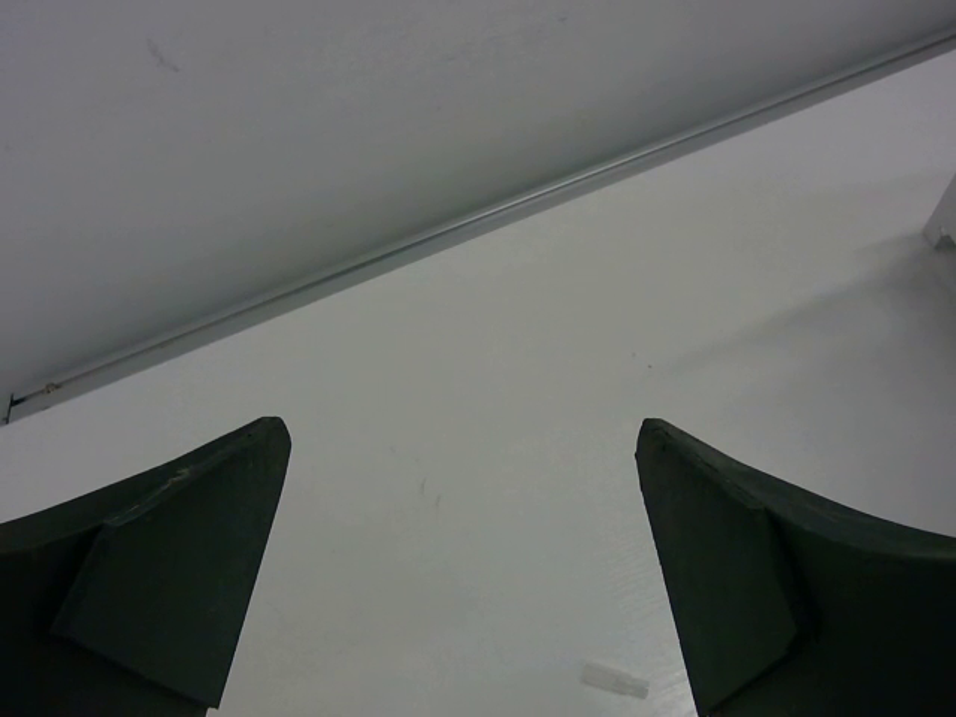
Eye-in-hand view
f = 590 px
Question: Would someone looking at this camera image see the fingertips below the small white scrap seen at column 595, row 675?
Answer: No.

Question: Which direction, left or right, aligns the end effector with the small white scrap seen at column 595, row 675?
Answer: I'd say right.

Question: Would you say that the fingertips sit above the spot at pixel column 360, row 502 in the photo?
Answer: Yes.

